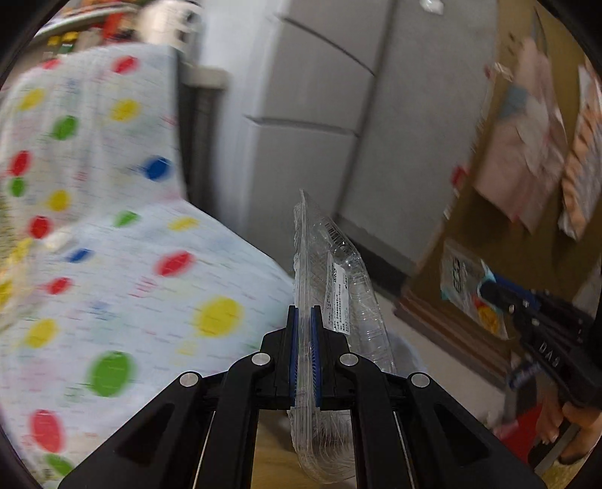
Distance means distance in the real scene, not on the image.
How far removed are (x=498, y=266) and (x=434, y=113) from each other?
2.021 ft

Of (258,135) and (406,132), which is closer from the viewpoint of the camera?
(258,135)

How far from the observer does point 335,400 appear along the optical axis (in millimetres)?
63

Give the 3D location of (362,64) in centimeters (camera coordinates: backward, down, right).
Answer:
(-56.1, -64.4, 20.1)

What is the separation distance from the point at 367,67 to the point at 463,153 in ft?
1.511

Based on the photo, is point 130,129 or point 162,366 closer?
point 162,366

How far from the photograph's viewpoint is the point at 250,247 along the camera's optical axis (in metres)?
0.290

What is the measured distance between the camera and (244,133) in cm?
47.9

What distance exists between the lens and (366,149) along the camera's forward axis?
0.873m

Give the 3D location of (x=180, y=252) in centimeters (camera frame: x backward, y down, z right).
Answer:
(-26.8, -0.4, -15.7)

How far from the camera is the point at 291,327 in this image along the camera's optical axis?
96 millimetres

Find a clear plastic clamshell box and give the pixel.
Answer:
(338,286)

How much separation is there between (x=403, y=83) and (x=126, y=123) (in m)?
0.914

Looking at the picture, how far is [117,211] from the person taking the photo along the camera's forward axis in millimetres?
317

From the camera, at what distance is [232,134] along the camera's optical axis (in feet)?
1.664

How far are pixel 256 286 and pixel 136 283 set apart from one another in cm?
14.2

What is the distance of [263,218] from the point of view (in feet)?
2.110

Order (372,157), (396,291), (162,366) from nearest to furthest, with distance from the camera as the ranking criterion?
(162,366) < (372,157) < (396,291)
